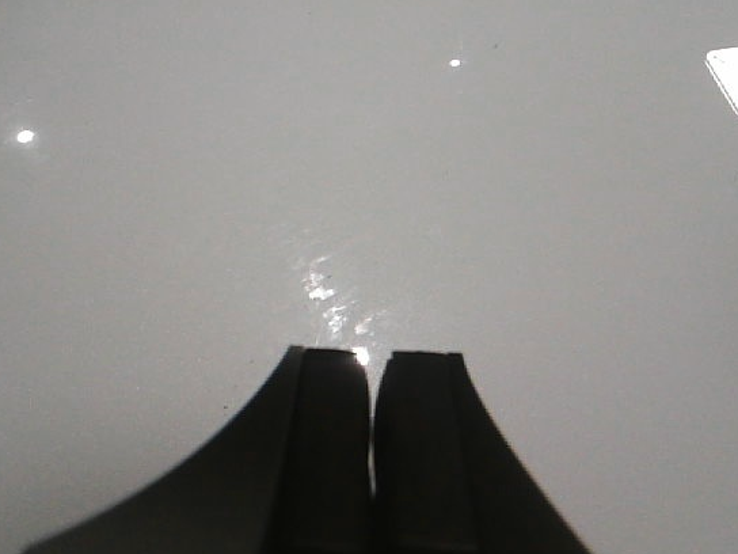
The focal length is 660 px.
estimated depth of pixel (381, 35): 55.4 cm
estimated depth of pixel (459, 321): 38.2 cm
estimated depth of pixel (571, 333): 36.9 cm
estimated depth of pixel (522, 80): 50.0 cm
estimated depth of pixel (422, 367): 11.1 cm
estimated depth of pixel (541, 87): 49.2 cm
